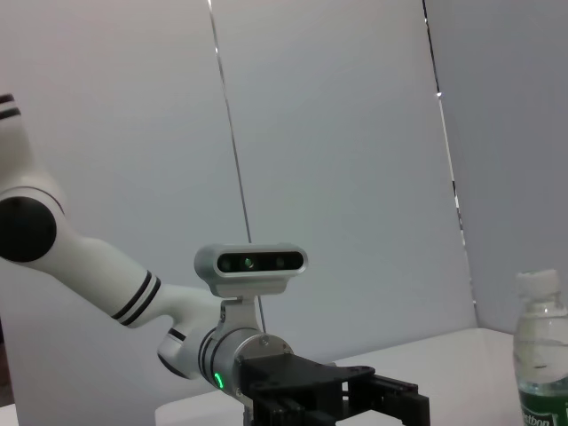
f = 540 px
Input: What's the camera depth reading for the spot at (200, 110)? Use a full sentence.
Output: Along the camera's viewing axis, the spot at (200, 110) is 913 mm out.
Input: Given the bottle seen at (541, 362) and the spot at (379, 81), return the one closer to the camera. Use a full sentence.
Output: Between the spot at (379, 81) and the bottle seen at (541, 362), the nearer to the camera turns out to be the bottle seen at (541, 362).
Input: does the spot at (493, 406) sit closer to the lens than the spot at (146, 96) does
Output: Yes.
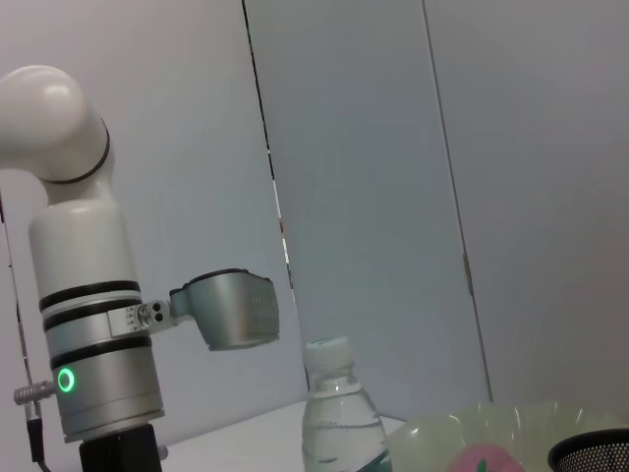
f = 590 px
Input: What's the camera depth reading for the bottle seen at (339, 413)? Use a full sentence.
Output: Along the camera's viewing axis, the bottle seen at (339, 413) is 397 mm out.
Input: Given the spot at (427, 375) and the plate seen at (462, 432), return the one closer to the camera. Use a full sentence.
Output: Between the plate seen at (462, 432) and the spot at (427, 375), the nearer to the camera turns out to be the plate seen at (462, 432).
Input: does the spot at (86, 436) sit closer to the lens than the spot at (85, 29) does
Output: Yes.
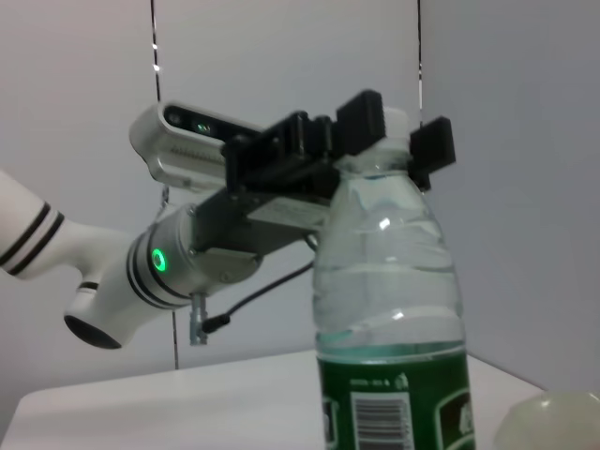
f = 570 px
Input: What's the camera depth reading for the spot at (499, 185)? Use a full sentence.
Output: Along the camera's viewing axis, the spot at (499, 185) is 743 mm out.
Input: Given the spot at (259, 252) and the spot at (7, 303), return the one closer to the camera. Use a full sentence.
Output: Between the spot at (7, 303) and the spot at (259, 252), the nearer to the camera turns out to be the spot at (259, 252).
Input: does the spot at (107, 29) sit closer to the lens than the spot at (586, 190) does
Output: No.
